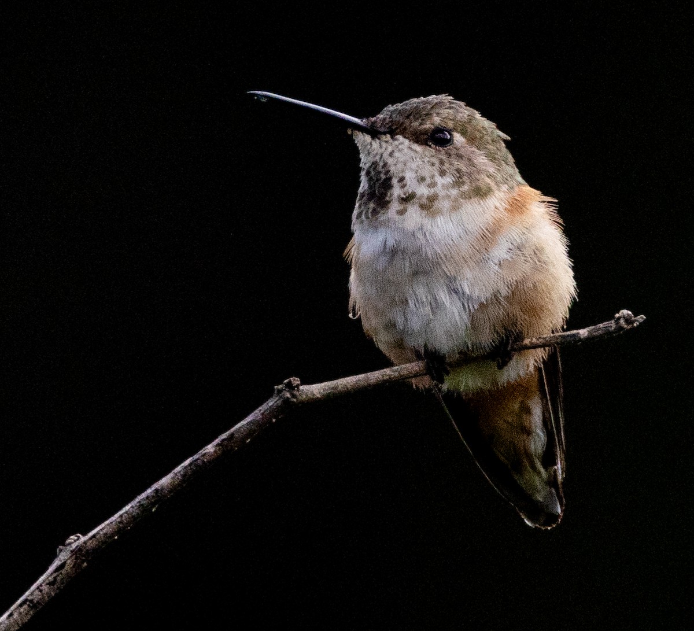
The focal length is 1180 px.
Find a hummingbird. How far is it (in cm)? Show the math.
Location: (465, 286)
Endpoints: (399, 106), (552, 526)
Apparent size = √((552 - 399)² + (526 - 106)²) = 447 px
Actual size ≈ 5.6 cm
Depth = focal length × actual size / apparent size = 1180 × 5.6 / 447 = 14.8 cm
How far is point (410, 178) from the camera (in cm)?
14.6
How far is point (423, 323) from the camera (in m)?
0.144
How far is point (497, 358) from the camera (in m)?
0.150
